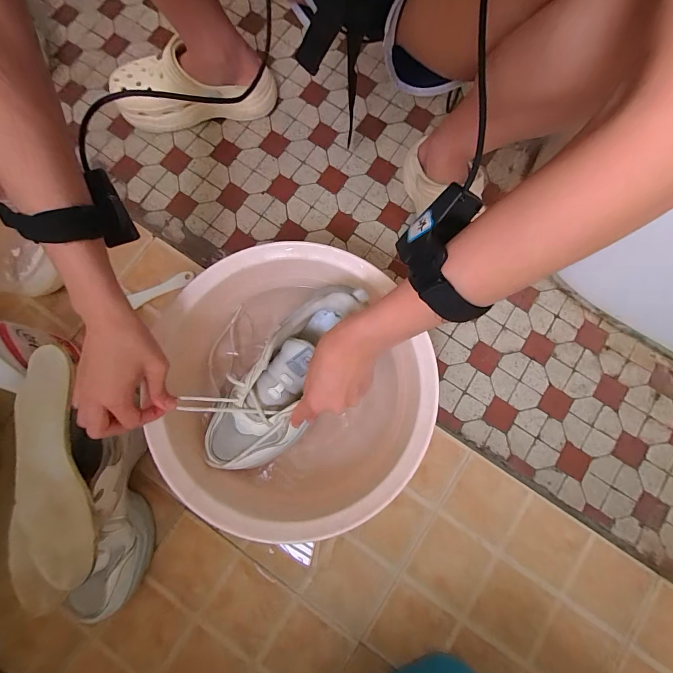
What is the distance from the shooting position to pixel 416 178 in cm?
53.2

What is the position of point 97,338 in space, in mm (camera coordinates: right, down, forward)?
(-228, 2, 329)

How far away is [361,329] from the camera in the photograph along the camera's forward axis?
0.294 metres

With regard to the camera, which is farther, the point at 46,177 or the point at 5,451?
the point at 5,451

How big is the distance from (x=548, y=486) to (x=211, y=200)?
69.3 cm

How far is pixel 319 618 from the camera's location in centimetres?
46.7

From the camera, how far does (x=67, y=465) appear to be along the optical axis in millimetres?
367

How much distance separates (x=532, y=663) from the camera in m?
0.457

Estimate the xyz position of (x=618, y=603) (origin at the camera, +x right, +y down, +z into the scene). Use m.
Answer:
(0.383, 0.364, 0.469)

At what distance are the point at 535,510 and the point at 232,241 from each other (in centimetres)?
61.5

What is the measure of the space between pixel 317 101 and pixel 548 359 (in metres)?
0.586

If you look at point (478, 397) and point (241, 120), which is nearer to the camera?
point (478, 397)

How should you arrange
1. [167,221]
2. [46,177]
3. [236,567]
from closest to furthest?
[46,177]
[236,567]
[167,221]

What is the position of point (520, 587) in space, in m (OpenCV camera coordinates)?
(0.253, 0.345, 0.473)

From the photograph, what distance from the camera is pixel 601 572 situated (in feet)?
1.559

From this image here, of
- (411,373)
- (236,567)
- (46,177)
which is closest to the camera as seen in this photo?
(46,177)

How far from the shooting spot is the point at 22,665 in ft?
1.481

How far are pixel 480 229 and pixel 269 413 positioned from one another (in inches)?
12.03

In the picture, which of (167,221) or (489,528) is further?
(167,221)

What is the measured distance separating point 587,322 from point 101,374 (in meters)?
0.656

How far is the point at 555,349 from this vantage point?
1.755 ft

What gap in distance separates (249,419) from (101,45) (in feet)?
2.485

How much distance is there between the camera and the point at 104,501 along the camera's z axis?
0.400 metres
